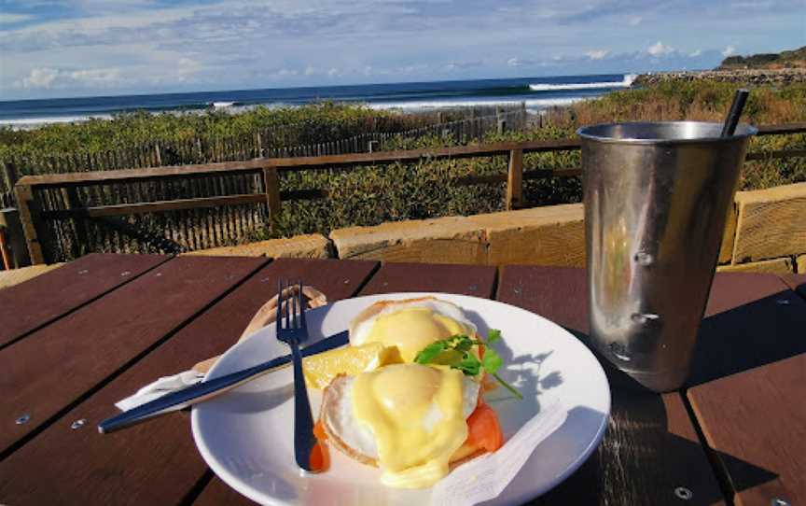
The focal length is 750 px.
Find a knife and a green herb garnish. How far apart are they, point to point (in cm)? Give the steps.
Knife: pixel (210, 388), depth ≈ 47.1 cm
Green herb garnish: pixel (465, 358), depth ≈ 45.3 cm
Gap across the image ≈ 16.1 cm
Depth gap = 47.1 - 45.3 = 1.8 cm
Distance = √(gap across the image² + depth gap²) = √(16.1² + 1.8²) = 16.2 cm
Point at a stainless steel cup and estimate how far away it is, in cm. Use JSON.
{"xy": [654, 237], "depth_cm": 48.7}
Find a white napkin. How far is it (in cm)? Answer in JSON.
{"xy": [206, 364], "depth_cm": 56.1}
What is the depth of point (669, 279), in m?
0.495
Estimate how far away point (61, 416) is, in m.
0.534
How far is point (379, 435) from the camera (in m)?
0.402
